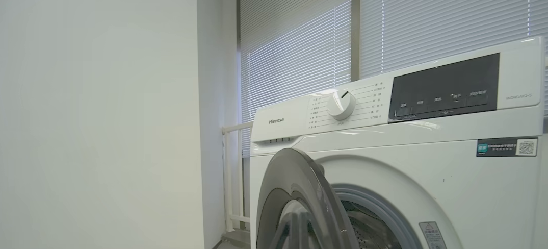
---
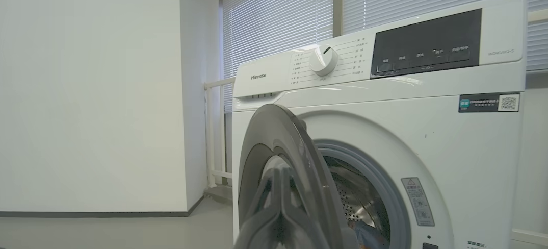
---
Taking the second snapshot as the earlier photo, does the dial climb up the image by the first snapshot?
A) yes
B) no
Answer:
B
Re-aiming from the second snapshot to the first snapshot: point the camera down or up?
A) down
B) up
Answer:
B
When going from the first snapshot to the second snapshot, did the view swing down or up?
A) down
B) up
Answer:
A
